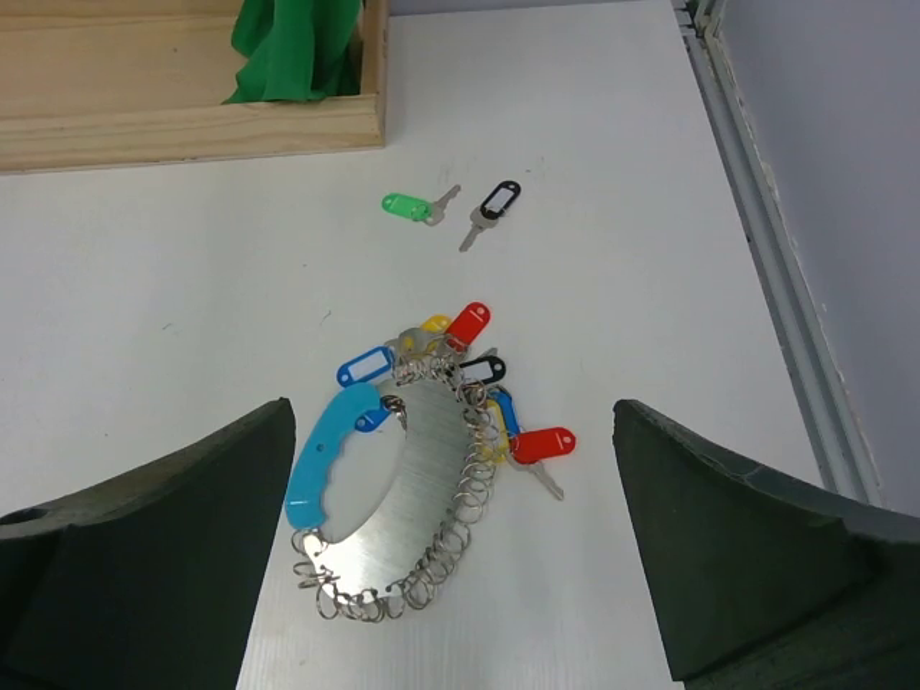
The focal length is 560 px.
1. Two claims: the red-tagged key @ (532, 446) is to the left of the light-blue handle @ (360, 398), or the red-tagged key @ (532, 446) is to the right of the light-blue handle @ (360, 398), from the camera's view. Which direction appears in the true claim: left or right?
right
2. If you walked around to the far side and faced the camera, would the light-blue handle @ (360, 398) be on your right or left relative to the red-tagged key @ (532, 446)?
right
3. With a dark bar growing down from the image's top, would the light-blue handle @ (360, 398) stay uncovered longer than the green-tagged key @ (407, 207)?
yes
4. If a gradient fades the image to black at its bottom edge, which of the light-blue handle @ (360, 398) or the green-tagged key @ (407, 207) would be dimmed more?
the light-blue handle
